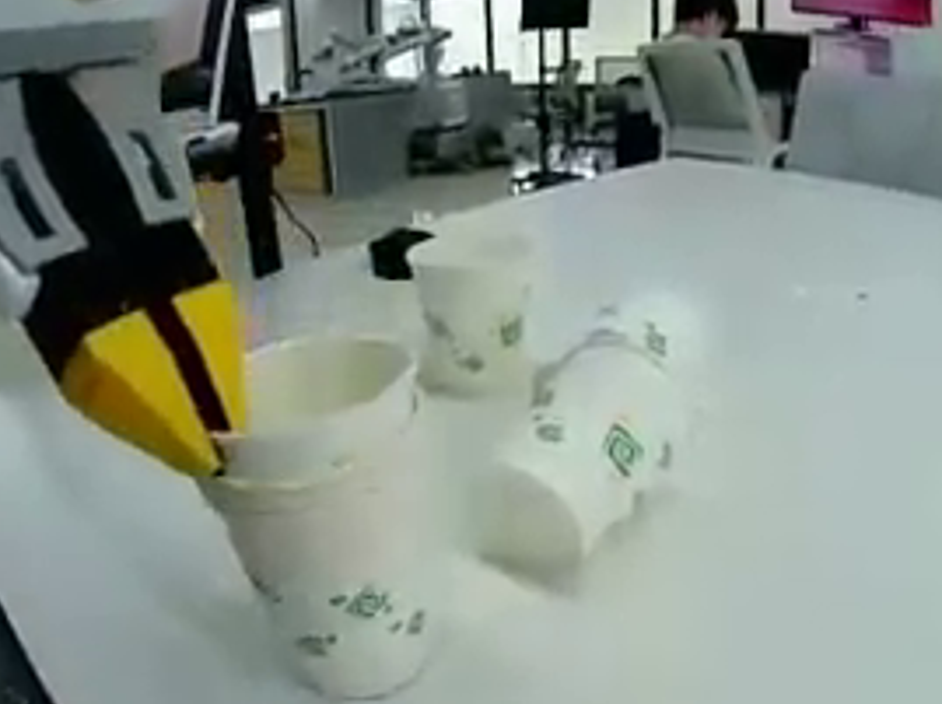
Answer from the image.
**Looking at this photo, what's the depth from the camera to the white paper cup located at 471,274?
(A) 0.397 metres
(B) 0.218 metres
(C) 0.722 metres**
A

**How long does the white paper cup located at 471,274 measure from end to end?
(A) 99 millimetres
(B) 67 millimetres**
A

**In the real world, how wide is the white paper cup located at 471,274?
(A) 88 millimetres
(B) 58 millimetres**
B

